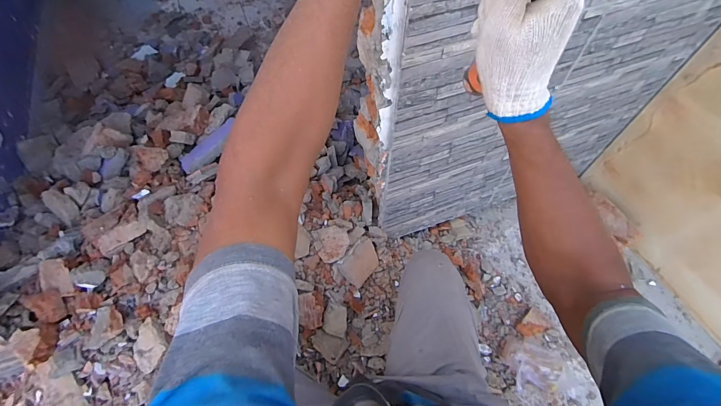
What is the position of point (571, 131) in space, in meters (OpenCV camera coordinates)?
(0.556, -0.188, 0.936)

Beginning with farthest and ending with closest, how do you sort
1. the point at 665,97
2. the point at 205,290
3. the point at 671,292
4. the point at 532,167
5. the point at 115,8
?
the point at 115,8 → the point at 671,292 → the point at 665,97 → the point at 532,167 → the point at 205,290

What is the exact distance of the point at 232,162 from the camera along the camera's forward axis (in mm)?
282

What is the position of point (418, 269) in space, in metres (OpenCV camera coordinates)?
(0.131, 0.152, 0.809)

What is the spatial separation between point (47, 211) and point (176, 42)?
1032mm

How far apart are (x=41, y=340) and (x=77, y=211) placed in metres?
0.301

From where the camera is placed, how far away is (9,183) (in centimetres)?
101.8

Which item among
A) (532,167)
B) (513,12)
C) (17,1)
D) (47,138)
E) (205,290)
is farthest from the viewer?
(17,1)

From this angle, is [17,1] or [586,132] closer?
[586,132]

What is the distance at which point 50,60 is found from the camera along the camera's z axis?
1431 millimetres

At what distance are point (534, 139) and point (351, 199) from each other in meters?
0.732

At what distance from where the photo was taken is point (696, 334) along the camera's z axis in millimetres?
942

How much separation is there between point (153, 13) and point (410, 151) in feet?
5.339

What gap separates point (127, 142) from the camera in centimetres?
102.8

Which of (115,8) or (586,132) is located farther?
(115,8)

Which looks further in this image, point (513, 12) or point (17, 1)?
point (17, 1)

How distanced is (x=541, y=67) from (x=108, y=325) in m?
0.904

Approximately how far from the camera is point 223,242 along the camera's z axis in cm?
25.3

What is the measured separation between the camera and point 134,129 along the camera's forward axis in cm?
108.6

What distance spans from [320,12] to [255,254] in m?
0.205

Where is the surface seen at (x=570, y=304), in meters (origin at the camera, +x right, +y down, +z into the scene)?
(0.236, 0.113, 0.398)

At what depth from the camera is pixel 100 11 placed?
158.3 centimetres

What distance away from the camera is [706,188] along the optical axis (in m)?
0.852
